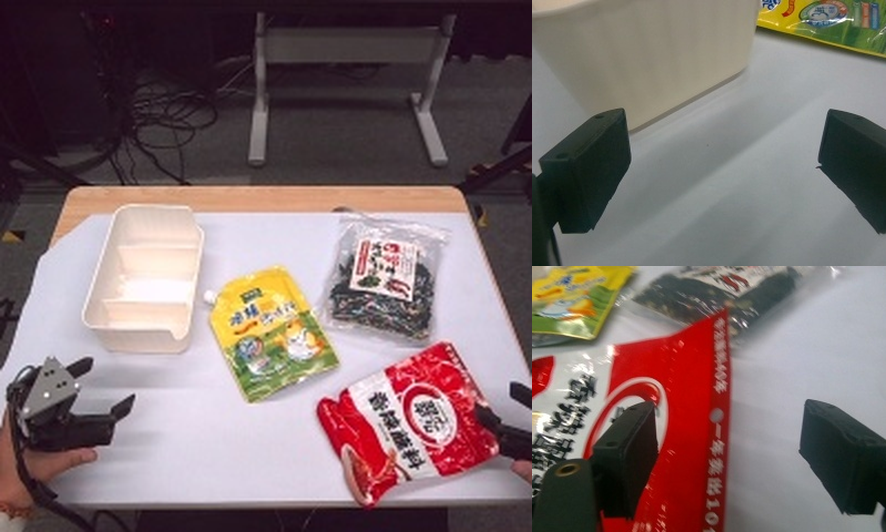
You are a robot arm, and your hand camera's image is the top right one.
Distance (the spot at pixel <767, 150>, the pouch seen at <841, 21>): 15.0 centimetres.
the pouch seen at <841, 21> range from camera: 21.4 centimetres.
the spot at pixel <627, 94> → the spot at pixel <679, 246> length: 8.7 centimetres.
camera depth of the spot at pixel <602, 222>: 13.0 centimetres.
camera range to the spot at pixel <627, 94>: 13.8 centimetres.
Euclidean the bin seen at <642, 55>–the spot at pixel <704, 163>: 7.2 centimetres.
